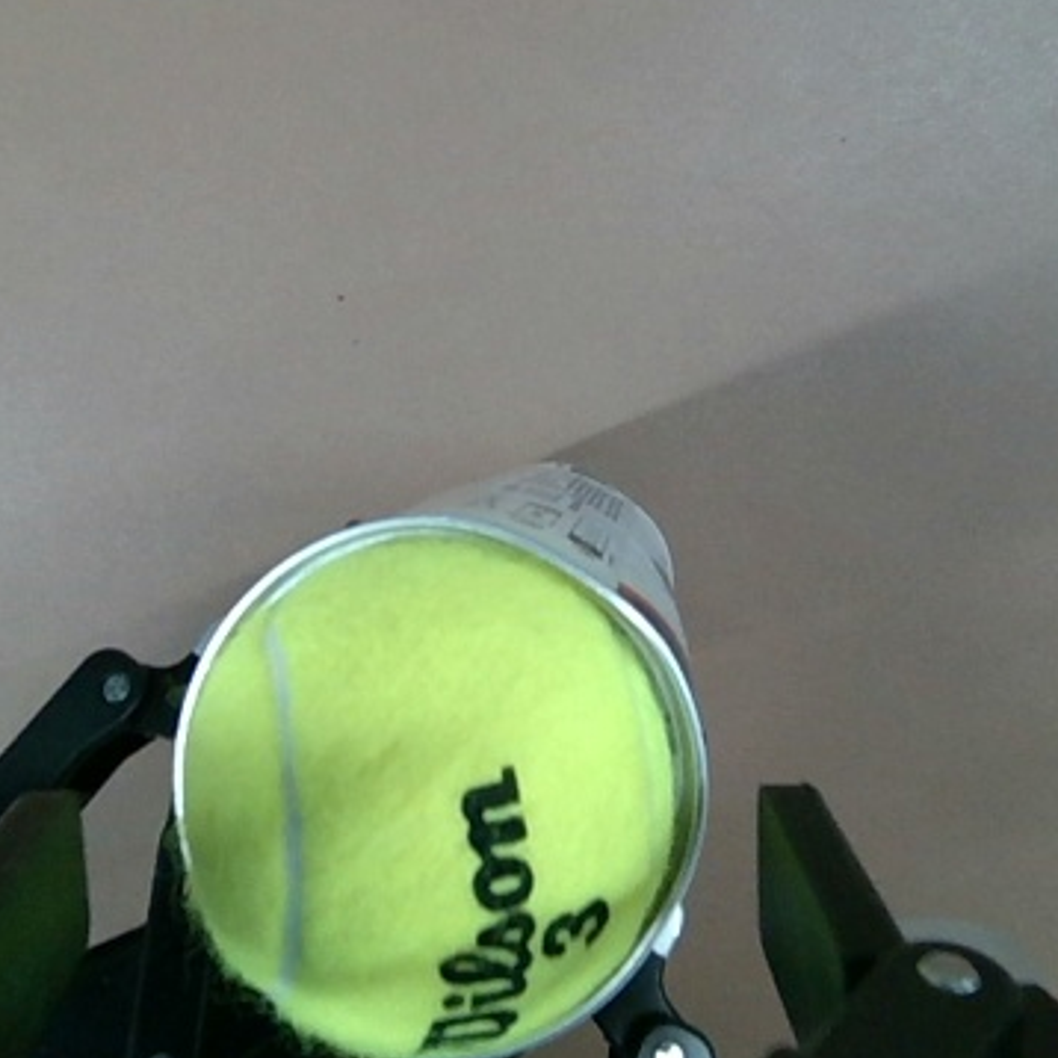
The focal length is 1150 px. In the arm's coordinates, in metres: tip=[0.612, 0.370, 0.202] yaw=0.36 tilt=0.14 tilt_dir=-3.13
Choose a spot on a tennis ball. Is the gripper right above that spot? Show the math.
Tennis ball: at (427, 772)
Going straight down, the gripper lands at: (421, 808)
Gap right in the picture ≈ 0.004 m
Gap up in the picture ≈ 0.013 m
Picture right, in the arm's axes = (cos(yaw), sin(yaw)) = (cos(0.36), sin(0.36)) = (0.936, 0.352)
Picture up, in the arm's axes = (-sin(yaw), cos(yaw)) = (-0.352, 0.936)
Move = gap right * picture right + gap up * picture up = 0.004 * (0.936, 0.352) + 0.013 * (-0.352, 0.936) = (-0.001, 0.014) m
Target = tip + move = (0.612, 0.370) + (-0.001, 0.014) = (0.611, 0.384) m
Length of the move = sqrt((-0.001)^2 + 0.014^2) = 0.014 m
Lined up (within 0.02 m)? 0.014 < 0.02, so yes
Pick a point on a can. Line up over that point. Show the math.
Can: at (619, 577)
Going straight down, the gripper lands at: (421, 808)
Gap right in the picture ≈ 0.028 m
Gap up in the picture ≈ 0.032 m
Picture right, in the arm's axes = (cos(yaw), sin(yaw)) = (cos(0.36), sin(0.36)) = (0.936, 0.352)
Picture up, in the arm's axes = (-sin(yaw), cos(yaw)) = (-0.352, 0.936)
Move = gap right * picture right + gap up * picture up = 0.028 * (0.936, 0.352) + 0.032 * (-0.352, 0.936) = (0.015, 0.040) m
Target = tip + move = (0.612, 0.370) + (0.015, 0.040) = (0.627, 0.410) m
Length of the move = sqrt(0.015^2 + 0.040^2) = 0.043 m
Already lined up (within 0.02 m)? 0.043 >= 0.02, so no
